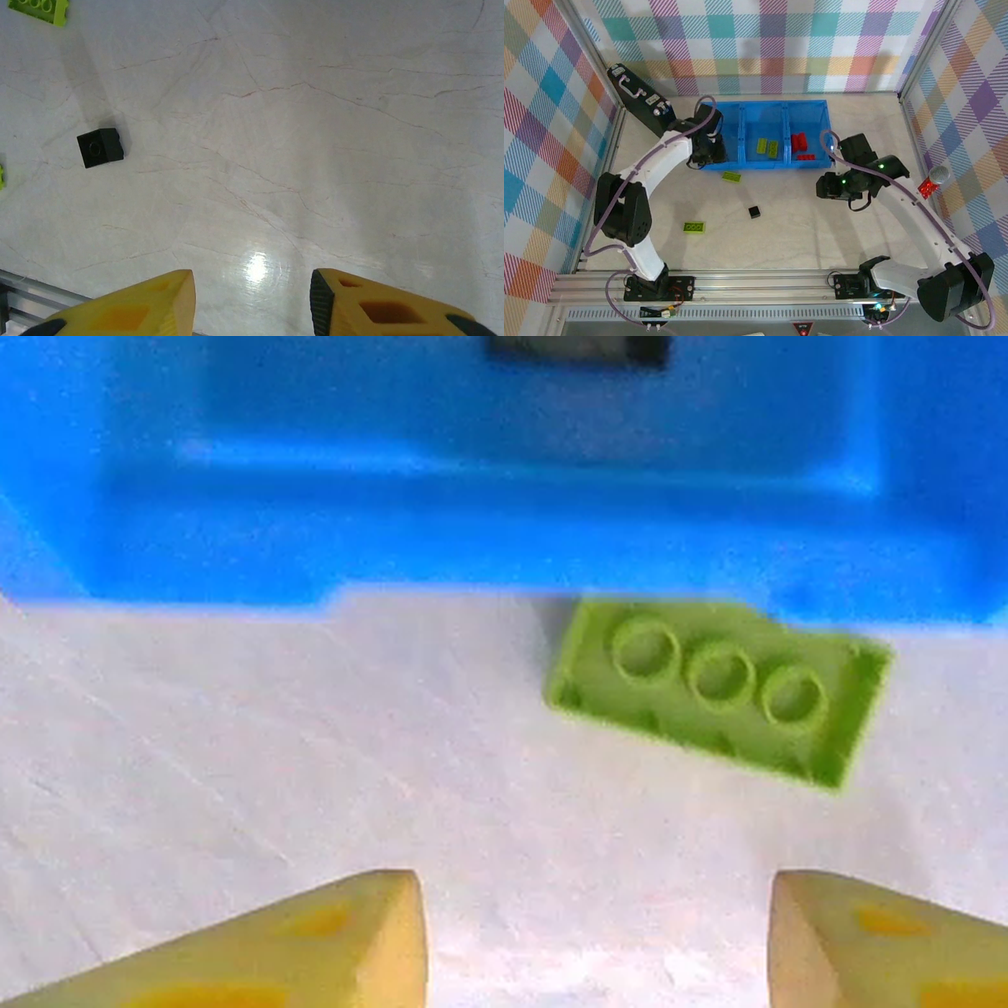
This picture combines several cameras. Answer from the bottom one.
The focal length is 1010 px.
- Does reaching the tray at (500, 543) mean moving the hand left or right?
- Left
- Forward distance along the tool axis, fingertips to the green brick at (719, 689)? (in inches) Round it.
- 4 inches
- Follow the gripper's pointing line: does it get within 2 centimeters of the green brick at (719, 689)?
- No
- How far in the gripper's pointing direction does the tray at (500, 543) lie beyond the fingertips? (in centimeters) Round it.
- 6 centimeters
